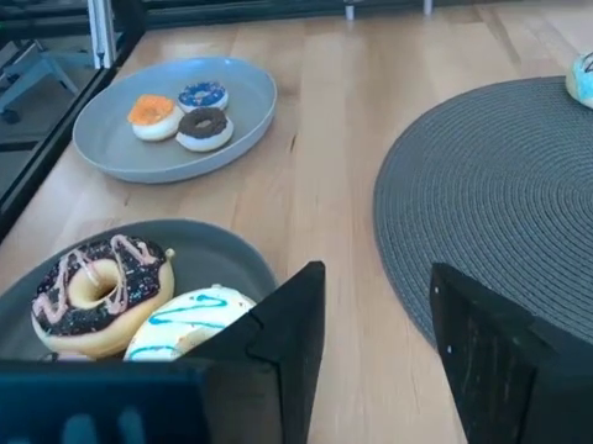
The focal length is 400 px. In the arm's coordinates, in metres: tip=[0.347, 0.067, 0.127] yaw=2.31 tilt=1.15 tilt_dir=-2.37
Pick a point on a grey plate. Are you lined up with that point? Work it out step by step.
Grey plate: at (245, 85)
Where the gripper would land if it went straight down: (385, 443)
Gap right in the picture ≈ -0.125 m
Gap up in the picture ≈ 0.348 m
Picture right, in the arm's axes = (cos(yaw), sin(yaw)) = (cos(2.31), sin(2.31)) = (-0.674, 0.739)
Picture up, in the arm's axes = (-sin(yaw), cos(yaw)) = (-0.739, -0.674)
Move = gap right · picture right + gap up · picture up = -0.125 · (-0.674, 0.739) + 0.348 · (-0.739, -0.674) = (-0.173, -0.327) m
Target = tip + move = (0.347, 0.067) + (-0.173, -0.327) = (0.174, -0.260) m
Distance to move = √((-0.173)² + (-0.327)²) = 0.370 m
Lined up (within 0.02 m)? 0.370 ≥ 0.02, so no
